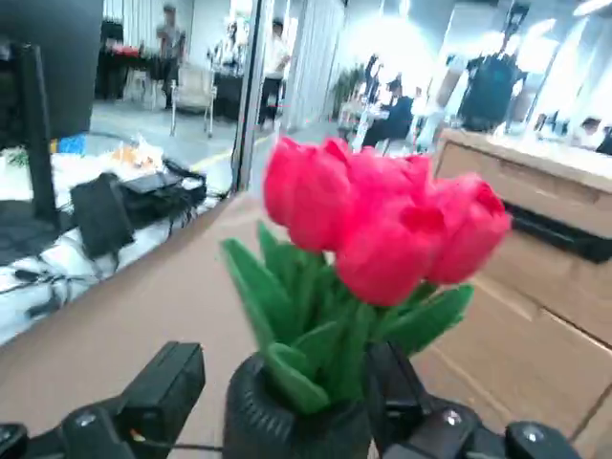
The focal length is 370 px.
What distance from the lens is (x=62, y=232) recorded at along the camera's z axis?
71.9 cm

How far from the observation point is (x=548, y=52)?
5543 mm

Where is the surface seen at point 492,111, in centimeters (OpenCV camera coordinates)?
(105.6, -70.1, 210.7)

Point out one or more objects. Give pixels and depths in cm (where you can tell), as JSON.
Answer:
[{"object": "wooden cabinet", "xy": [488, 355], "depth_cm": 51.2}, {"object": "tulip", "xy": [382, 225]}, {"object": "black vase", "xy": [287, 426]}]

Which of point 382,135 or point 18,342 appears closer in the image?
point 18,342

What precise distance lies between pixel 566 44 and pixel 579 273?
22.322 ft

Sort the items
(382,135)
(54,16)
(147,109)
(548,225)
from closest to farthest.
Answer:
(548,225), (54,16), (382,135), (147,109)

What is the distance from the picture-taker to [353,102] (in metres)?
5.38

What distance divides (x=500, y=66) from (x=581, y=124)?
15.953ft

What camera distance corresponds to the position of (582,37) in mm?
5397

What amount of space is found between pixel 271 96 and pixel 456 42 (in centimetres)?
298.8

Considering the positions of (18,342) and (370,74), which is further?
(370,74)

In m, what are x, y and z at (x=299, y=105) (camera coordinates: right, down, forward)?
(-0.137, -1.918, 5.540)

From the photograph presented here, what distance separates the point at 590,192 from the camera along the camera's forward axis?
39.8 cm

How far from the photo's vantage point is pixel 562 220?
42.2cm

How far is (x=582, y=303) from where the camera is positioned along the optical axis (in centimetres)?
41.0

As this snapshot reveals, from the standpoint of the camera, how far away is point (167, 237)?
2.574 feet

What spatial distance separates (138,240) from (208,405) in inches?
17.21
